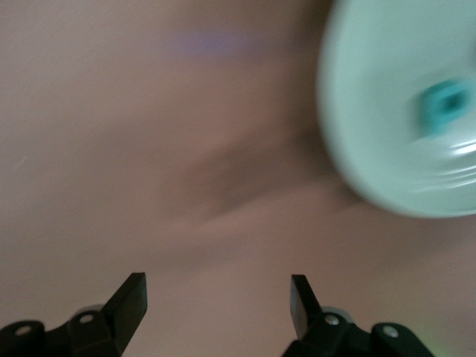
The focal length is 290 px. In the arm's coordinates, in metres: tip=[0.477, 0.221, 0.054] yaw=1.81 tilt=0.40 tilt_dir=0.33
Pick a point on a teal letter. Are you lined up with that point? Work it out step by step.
Teal letter: at (449, 104)
Spot straight below the gripper: (221, 218)
Error right in the picture ≈ 0.137 m
Error up in the picture ≈ 0.088 m
Picture right, in the arm's axes = (cos(yaw), sin(yaw)) = (cos(1.81), sin(1.81)) = (-0.237, 0.972)
Picture up, in the arm's axes = (-sin(yaw), cos(yaw)) = (-0.972, -0.237)
Move = error right × picture right + error up × picture up = 0.137 × (-0.237, 0.972) + 0.088 × (-0.972, -0.237) = (-0.118, 0.112) m
Target = tip + move = (0.477, 0.221) + (-0.118, 0.112) = (0.359, 0.333) m
Distance to move = √((-0.118)² + 0.112²) = 0.163 m
Lined up (within 0.02 m)? 0.163 ≥ 0.02, so no
